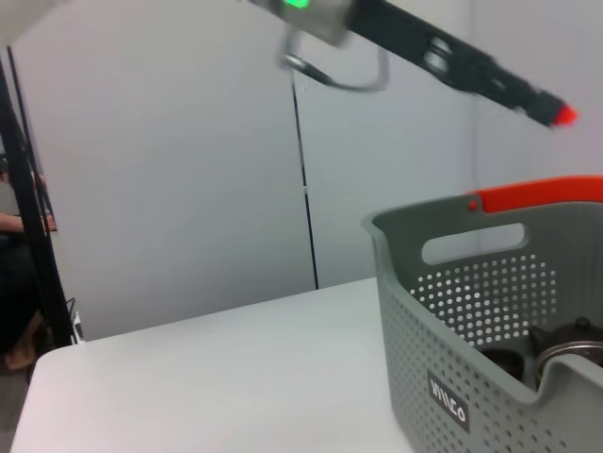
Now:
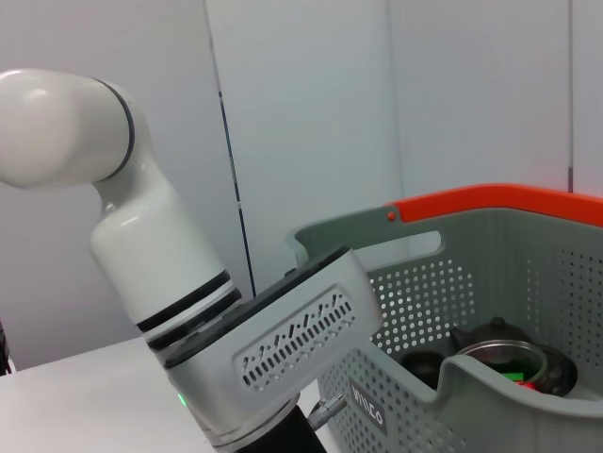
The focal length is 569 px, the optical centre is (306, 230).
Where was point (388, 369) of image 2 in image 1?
[476, 364]
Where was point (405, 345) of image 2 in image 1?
[479, 342]
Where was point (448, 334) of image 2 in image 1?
[525, 333]
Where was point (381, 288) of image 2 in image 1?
[457, 280]
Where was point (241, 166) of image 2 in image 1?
[310, 150]
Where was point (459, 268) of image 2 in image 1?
[542, 264]
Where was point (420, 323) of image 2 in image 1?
[497, 319]
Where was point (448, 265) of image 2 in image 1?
[531, 260]
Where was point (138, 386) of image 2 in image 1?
[204, 363]
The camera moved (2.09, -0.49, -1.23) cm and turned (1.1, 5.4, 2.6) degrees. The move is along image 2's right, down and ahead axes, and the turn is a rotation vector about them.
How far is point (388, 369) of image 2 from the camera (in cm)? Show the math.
Match in image 1: (476, 364)
Lens distortion: small
Without the rotation = (476, 364) rotated by (-1.1, -5.4, -2.6) degrees = (426, 366)
Parallax in x = 426 − 388 = 38 px
Pixels from centre = 426 − 306 = 120 px
Depth = (focal length × move right − pixels from centre × move ahead) ÷ parallax = (569 × 2.09 − 120 × (-1.23)) ÷ 38 = (1189.21 − (-147.6)) ÷ 38 = 1336.81 ÷ 38 = 35.2 cm
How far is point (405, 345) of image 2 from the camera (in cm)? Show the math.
Match in image 1: (479, 342)
Lens distortion: small
Without the rotation = (479, 342) rotated by (-1.1, -5.4, -2.6) degrees = (427, 344)
Parallax in x = 427 − 405 = 22 px
Pixels from centre = 427 − 306 = 121 px
Depth = (focal length × move right − pixels from centre × move ahead) ÷ parallax = (569 × 2.09 − 121 × (-1.23)) ÷ 22 = (1189.21 − (-148.83)) ÷ 22 = 1338.04 ÷ 22 = 60.8 cm
